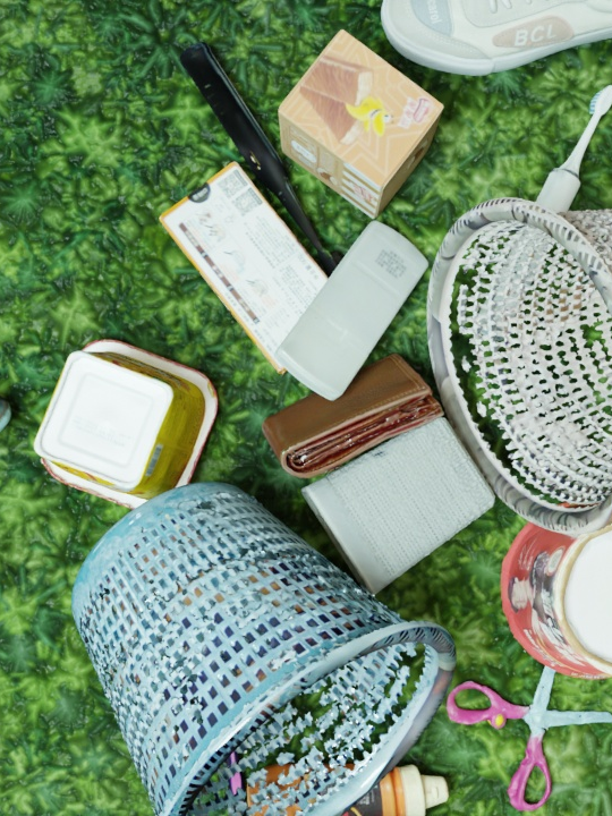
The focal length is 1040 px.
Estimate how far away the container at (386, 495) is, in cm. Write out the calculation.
Opposite edges: (334, 543), (468, 454)
Actual span ≈ 11.9 cm
Apparent span = √((468 − 334)² + (543 − 454)²) = 161 px
Depth = focal length × actual span ÷ apparent span = 1040 × 11.9 ÷ 161 = 76.9 cm
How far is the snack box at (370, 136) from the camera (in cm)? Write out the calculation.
Opposite edges: (299, 80), (415, 167)
Actual span ≈ 10.9 cm
Apparent span = √((415 − 299)² + (167 − 80)²) = 145 px
Depth = focal length × actual span ÷ apparent span = 1040 × 10.9 ÷ 145 = 78.2 cm
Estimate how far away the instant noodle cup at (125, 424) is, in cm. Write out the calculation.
Opposite edges: (52, 395), (202, 452)
Actual span ≈ 11.5 cm
Apparent span = √((202 − 52)² + (452 − 395)²) = 160 px
Depth = focal length × actual span ÷ apparent span = 1040 × 11.5 ÷ 160 = 74.8 cm
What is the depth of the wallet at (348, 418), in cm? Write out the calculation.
Opposite edges: (274, 453), (423, 378)
Actual span ≈ 12.3 cm
Apparent span = √((423 − 274)² + (453 − 378)²) = 167 px
Depth = focal length × actual span ÷ apparent span = 1040 × 12.3 ÷ 167 = 76.6 cm
